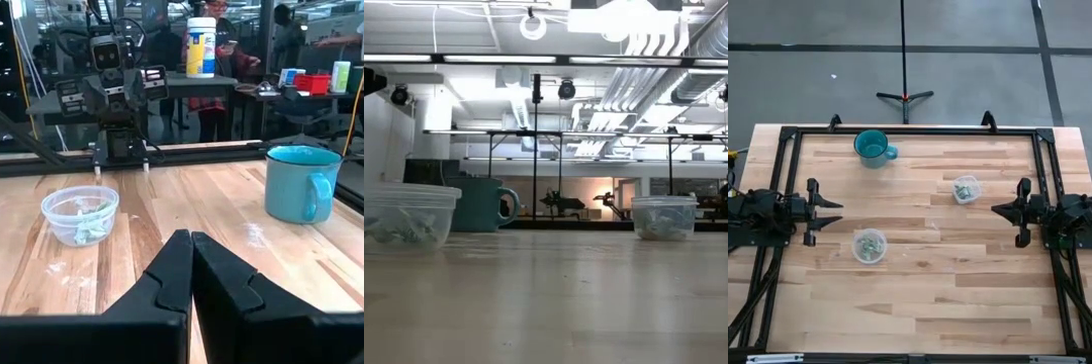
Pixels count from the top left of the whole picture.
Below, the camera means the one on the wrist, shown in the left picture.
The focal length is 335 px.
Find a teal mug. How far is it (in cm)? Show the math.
Location: (301, 184)
Edge pixels: (264, 182), (335, 186)
Apparent size = sqrt((335 - 264)^2 + (186 - 182)^2) = 71 px
Real size: about 9.8 cm
Distance from the camera = focal length * real size / apparent size = 335 * 9.8 / 71 = 46.2 cm
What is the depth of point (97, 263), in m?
0.417
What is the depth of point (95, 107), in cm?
53.4
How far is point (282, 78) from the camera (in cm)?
268.8
